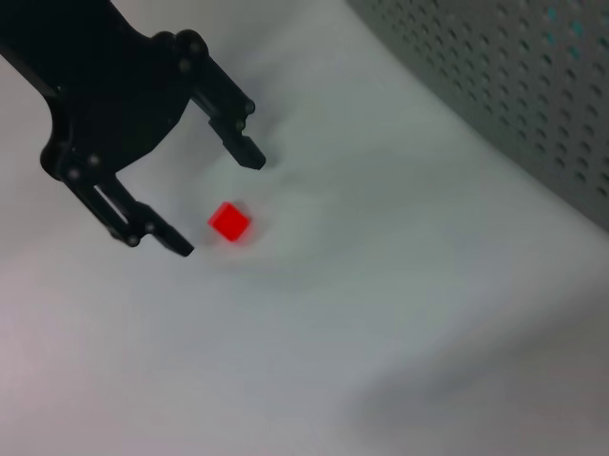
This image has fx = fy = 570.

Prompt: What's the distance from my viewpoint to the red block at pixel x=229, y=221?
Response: Approximately 313mm.

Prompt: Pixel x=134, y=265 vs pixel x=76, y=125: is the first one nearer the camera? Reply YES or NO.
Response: NO

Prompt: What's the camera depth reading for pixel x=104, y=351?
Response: Maybe 315mm.

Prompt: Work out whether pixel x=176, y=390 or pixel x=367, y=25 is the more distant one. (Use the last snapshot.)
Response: Pixel x=367, y=25 is more distant.

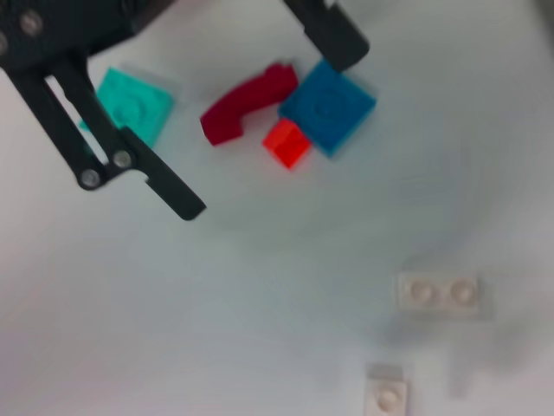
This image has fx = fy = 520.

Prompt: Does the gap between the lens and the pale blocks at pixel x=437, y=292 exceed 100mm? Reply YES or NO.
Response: YES

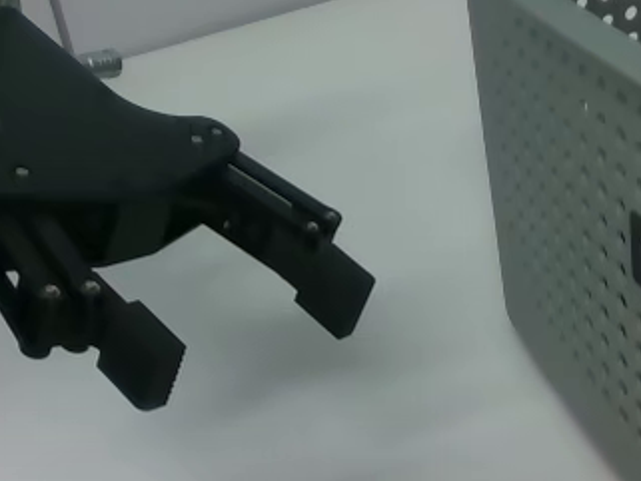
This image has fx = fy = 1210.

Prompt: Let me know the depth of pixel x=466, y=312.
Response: The depth is 487mm.

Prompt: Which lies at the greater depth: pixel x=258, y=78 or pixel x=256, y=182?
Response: Pixel x=258, y=78.

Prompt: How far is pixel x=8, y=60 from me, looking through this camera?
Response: 346mm or so.

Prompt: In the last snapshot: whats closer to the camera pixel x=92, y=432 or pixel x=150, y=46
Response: Looks like pixel x=92, y=432.

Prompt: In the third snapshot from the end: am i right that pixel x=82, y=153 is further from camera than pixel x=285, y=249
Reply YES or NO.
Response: NO

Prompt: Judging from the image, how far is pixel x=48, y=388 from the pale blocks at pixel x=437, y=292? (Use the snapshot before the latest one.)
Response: They're about 176mm apart.

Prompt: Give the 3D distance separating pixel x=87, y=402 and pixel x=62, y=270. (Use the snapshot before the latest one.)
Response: ~60mm

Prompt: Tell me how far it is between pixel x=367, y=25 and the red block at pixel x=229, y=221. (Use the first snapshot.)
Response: They're about 145mm apart.

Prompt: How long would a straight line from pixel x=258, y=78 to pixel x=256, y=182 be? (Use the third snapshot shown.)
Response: Around 374mm, point to point.

